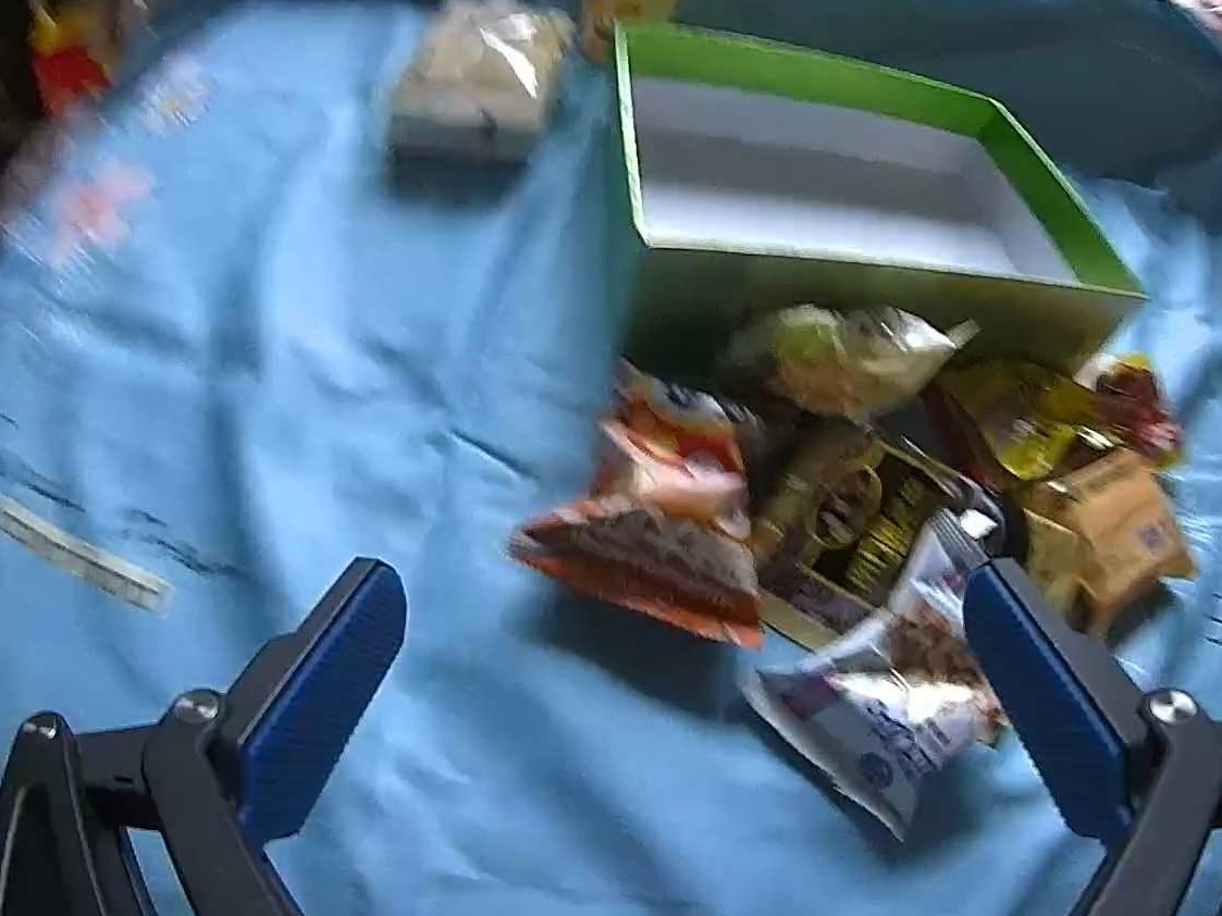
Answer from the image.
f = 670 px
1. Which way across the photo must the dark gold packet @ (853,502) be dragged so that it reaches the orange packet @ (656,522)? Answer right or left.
left
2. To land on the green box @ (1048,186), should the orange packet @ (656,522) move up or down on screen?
up
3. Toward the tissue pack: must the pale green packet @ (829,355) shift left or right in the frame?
left
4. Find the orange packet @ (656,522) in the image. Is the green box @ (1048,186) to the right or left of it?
right
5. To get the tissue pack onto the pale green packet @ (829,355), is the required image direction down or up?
down
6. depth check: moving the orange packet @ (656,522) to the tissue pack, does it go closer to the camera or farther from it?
farther
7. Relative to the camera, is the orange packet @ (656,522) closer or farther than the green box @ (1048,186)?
closer
